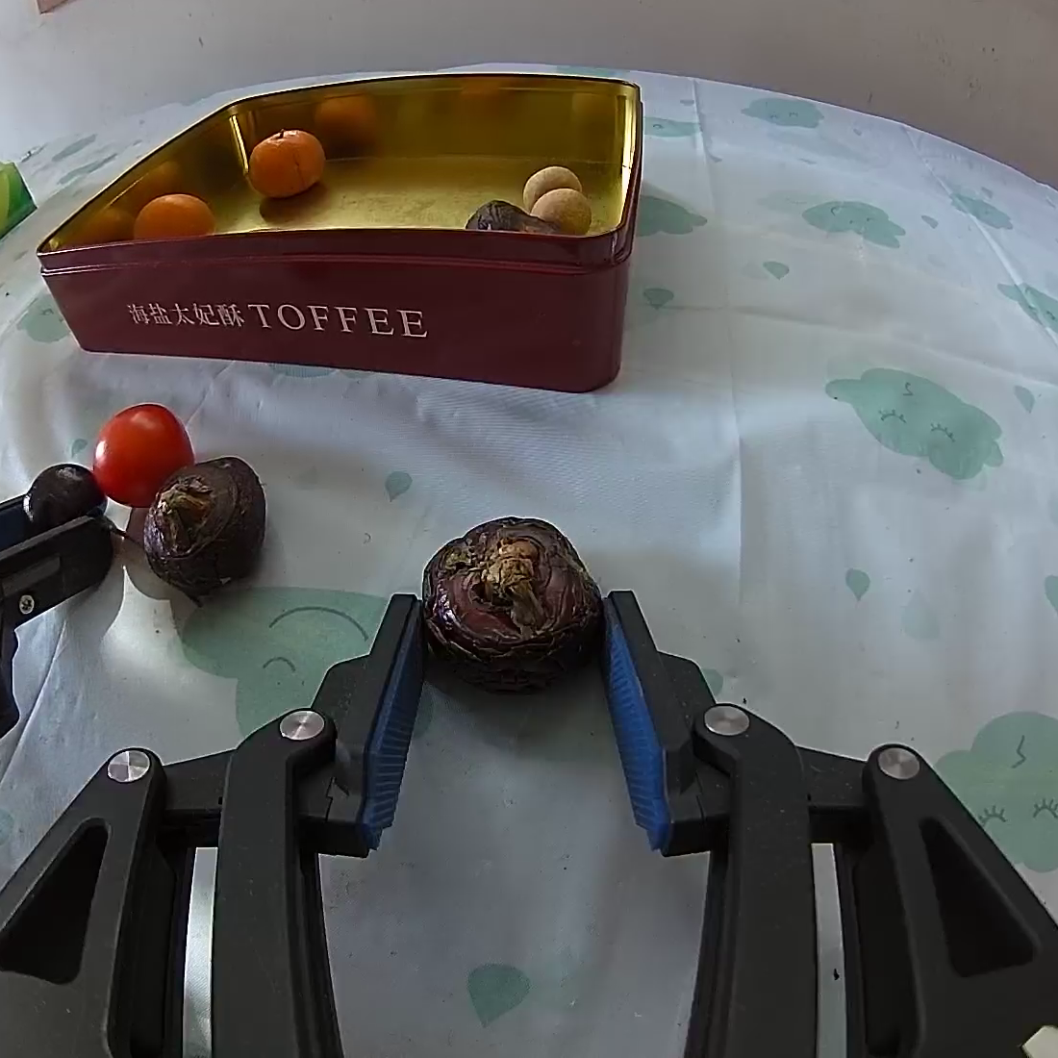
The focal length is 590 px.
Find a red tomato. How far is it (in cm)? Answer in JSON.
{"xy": [142, 443], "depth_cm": 13.8}
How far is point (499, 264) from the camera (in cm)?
14.6
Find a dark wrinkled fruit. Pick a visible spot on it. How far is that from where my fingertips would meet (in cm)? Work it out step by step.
Where the fingertips would meet: pixel (516, 624), depth: about 12.9 cm
Dark wrinkled fruit: pixel (512, 604), depth: about 10.8 cm
Forward = object depth - fingertip depth = 10.8 - 12.9 = -2.1 cm
Right of the fingertips: about -0.1 cm
Down from the fingertips: about -1.0 cm
Total distance = sqrt(forward^2 + right^2 + down^2) = sqrt((-2.1)^2 + (-0.1)^2 + (-1.0)^2) = 2.3 cm
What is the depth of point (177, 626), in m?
0.129
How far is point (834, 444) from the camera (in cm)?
15.7
